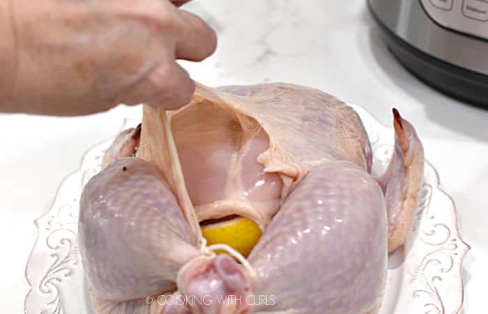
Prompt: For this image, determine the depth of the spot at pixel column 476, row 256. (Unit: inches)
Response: Somewhere near 33.5 inches.

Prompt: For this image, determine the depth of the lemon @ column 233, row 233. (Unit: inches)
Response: Somewhere near 27.2 inches.

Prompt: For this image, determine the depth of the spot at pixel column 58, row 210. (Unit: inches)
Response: Somewhere near 34.3 inches.

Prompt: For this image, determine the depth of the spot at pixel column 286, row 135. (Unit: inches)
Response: Somewhere near 28.9 inches.

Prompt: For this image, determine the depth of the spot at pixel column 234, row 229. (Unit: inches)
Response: Somewhere near 27.2 inches.

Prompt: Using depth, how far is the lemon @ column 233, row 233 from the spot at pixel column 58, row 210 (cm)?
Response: Roughly 24.9 centimetres in a straight line.

